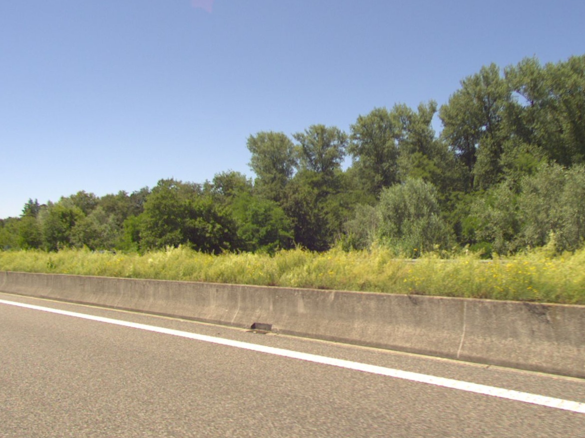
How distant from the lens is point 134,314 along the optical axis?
12709 mm

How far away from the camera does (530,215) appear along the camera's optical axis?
37846 mm

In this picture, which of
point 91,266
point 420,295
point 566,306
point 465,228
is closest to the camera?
point 566,306

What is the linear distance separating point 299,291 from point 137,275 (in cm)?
641

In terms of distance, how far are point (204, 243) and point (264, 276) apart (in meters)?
53.7

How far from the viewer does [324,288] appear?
28.9ft

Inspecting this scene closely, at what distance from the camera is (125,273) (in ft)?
46.3

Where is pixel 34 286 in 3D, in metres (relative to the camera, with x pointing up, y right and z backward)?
(-2.35, -9.20, -18.28)

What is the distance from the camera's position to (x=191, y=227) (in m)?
59.9

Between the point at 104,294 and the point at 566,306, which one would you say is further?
the point at 104,294

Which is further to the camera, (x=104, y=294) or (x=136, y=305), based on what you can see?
(x=104, y=294)

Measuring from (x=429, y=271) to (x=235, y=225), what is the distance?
56.9 metres

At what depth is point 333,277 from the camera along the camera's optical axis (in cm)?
885

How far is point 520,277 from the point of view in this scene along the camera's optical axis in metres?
6.63

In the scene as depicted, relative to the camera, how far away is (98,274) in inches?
605

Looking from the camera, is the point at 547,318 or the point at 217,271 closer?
the point at 547,318

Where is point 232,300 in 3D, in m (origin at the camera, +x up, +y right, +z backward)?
(-1.65, -1.24, -10.35)

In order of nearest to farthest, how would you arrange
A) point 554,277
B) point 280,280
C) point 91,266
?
point 554,277 → point 280,280 → point 91,266

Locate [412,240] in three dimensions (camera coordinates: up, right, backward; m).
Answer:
(-1.46, 8.25, -33.84)

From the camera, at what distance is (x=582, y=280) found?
619cm

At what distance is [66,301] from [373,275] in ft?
36.8

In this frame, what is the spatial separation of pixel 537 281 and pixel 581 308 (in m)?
0.67

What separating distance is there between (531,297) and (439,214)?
99.1ft
